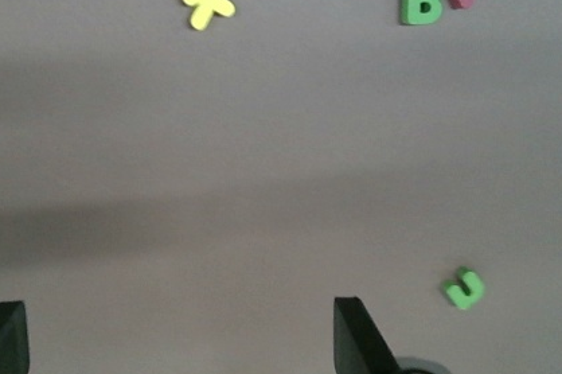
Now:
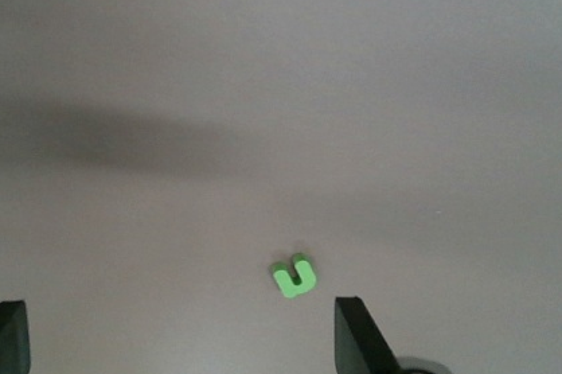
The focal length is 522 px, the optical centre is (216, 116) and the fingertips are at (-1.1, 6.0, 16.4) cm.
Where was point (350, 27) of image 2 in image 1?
[468, 65]
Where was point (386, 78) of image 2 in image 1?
[503, 99]
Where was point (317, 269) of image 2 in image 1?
[483, 278]
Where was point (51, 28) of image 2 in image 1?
[239, 126]
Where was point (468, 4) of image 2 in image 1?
[554, 23]
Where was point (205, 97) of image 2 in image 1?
[362, 150]
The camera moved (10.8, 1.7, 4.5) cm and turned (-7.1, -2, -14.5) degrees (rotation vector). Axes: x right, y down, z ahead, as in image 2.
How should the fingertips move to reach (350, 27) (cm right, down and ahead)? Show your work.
Match in image 1: (468, 65)
Lens distortion: small
With the camera's turn undone = (468, 65) rotated by (7.1, 2, 14.5) degrees = (507, 68)
Disparity in x = 507 − 350 = 157 px
Pixels from centre = 507 − 216 = 291 px
Depth = (focal length × move right − pixels from centre × move ahead) / disparity = (522 × 10.8 − 291 × 4.5) / 157 = (5637.6 − 1309.5) / 157 = 4328.1 / 157 = 27.6 cm
Right of the camera = (x − centre x) × depth / focal length = (350 − 216) × 27.6 / 522 = 7.1 cm
Down from the camera = (y − centre y) × depth / focal length = (27 − 116) × 27.6 / 522 = -4.7 cm
From the fingertips = (right, down, depth) − fingertips = (7.1, -4.7, 27.6) − (-1.1, 6.0, 16.4) = (8.2, -10.7, 11.2) cm
Between the fingers? no
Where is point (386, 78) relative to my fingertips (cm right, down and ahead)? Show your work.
Match in image 1: (503, 99)
Lens distortion: small
With the camera's turn undone = (503, 99) rotated by (7.1, 2, 14.5) degrees = (531, 110)
Disparity in x = 531 − 386 = 145 px
Pixels from centre = 531 − 216 = 315 px
Depth = (focal length × move right − pixels from centre × move ahead) / disparity = (522 × 10.8 − 315 × 4.5) / 145 = (5637.6 − 1417.5) / 145 = 4220.1 / 145 = 29.1 cm
Right of the camera = (x − centre x) × depth / focal length = (386 − 216) × 29.1 / 522 = 9.5 cm
Down from the camera = (y − centre y) × depth / focal length = (78 − 116) × 29.1 / 522 = -2.1 cm
From the fingertips = (right, down, depth) − fingertips = (9.5, -2.1, 29.1) − (-1.1, 6.0, 16.4) = (10.6, -8.1, 12.7) cm
Between the fingers? no
